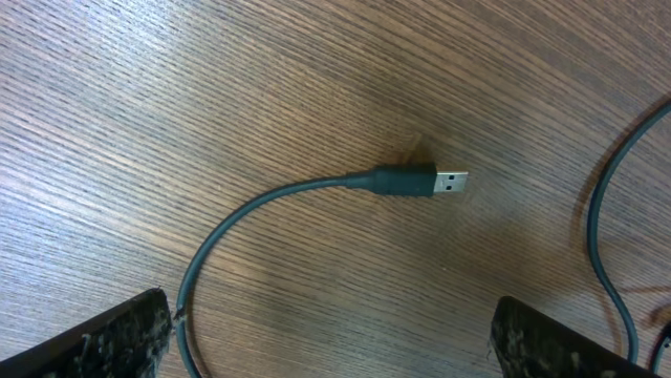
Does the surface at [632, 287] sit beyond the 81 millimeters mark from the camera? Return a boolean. True
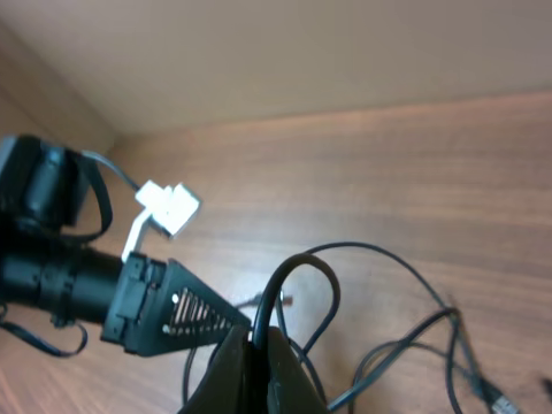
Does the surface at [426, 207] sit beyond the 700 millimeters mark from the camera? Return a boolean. False
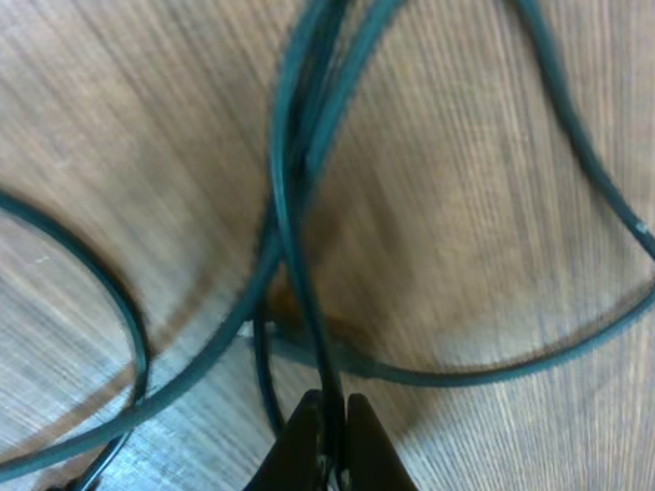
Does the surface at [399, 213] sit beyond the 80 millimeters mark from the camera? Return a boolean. True
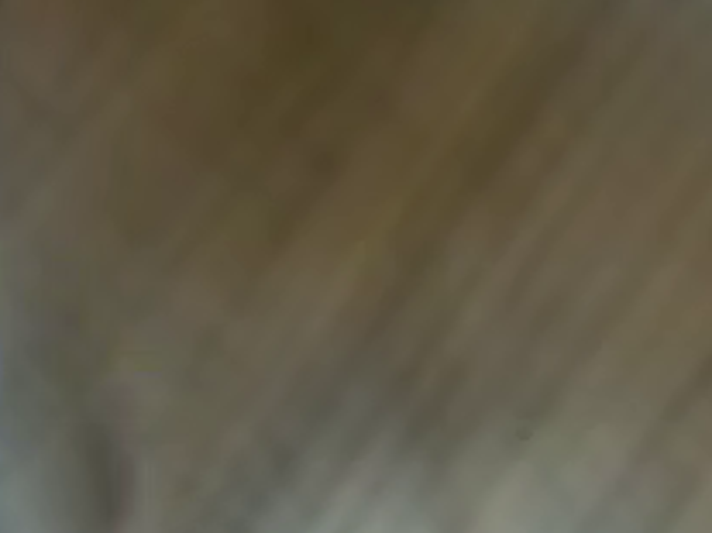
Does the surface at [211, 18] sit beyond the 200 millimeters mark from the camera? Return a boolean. False
